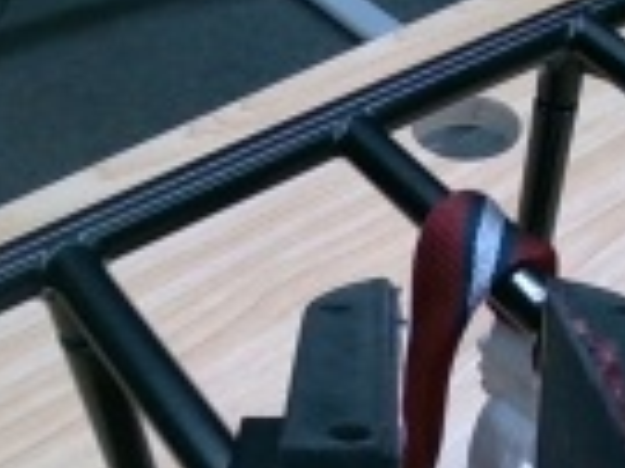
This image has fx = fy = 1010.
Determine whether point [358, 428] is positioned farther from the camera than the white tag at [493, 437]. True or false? False
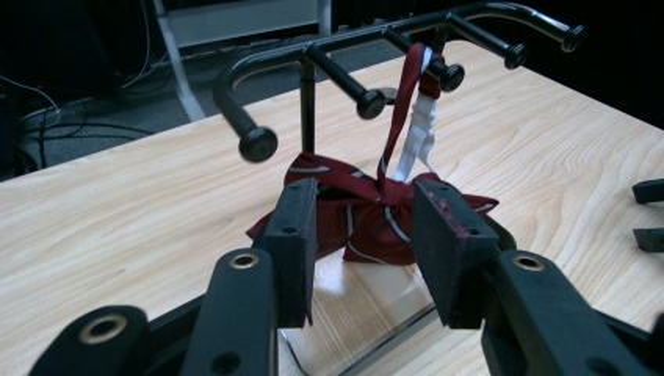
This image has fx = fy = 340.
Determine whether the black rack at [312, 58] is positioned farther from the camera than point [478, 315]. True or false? True
